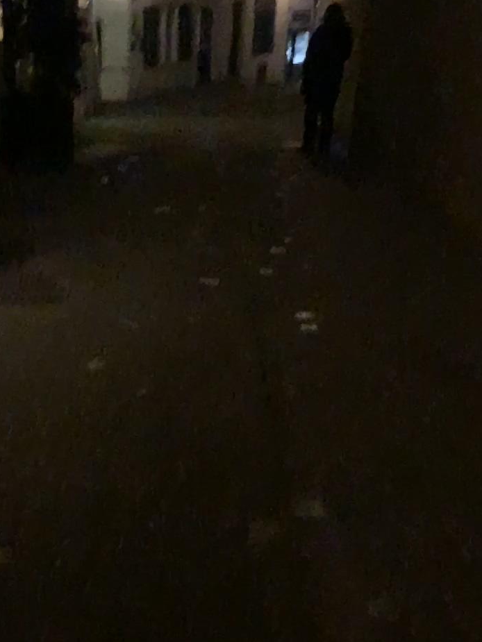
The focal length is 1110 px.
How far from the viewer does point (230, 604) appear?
2.62 meters

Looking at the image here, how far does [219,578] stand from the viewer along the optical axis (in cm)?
274

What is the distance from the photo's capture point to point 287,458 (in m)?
3.49

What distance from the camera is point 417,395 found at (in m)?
4.07

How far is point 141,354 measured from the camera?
14.6 ft

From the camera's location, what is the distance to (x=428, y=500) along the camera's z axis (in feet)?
10.6

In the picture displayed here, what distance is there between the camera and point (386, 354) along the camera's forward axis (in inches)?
179

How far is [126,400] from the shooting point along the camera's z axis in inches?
154
